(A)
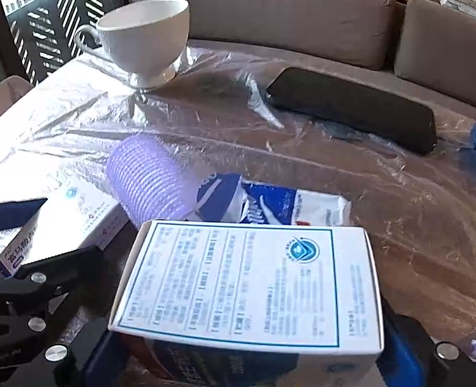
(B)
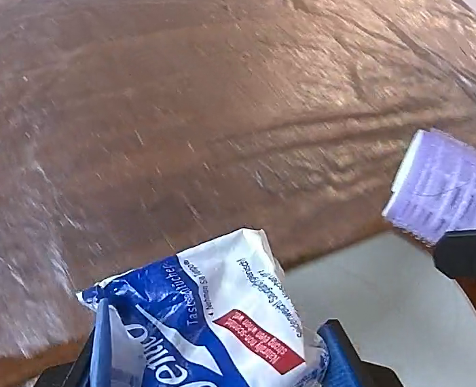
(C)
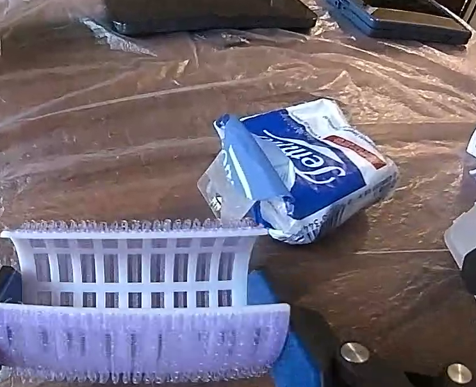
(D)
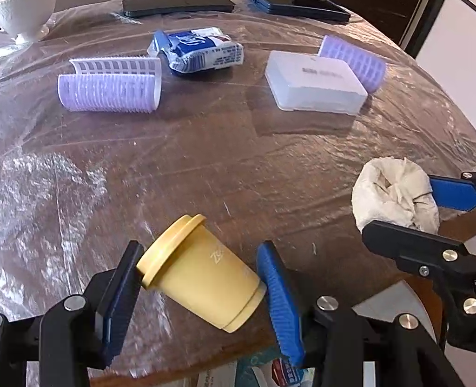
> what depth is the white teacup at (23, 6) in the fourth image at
~7.2 inches.
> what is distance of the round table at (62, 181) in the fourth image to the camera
~5.9 inches.
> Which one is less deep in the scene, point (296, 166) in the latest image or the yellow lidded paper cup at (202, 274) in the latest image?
The yellow lidded paper cup at (202, 274) in the latest image.
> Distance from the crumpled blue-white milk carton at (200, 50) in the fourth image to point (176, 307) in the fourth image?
~7.1 inches.
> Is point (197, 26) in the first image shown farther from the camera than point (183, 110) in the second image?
Yes.
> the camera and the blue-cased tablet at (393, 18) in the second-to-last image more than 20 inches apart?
No.
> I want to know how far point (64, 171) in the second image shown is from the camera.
~6.4 inches.
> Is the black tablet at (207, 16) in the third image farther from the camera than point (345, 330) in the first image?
Yes.
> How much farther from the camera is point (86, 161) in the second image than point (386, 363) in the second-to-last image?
3.4 inches.
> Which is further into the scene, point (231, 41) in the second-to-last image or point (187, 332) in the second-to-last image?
Point (231, 41) in the second-to-last image.
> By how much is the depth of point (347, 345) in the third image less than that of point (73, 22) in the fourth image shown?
6.9 inches.
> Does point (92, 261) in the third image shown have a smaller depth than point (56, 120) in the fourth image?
Yes.
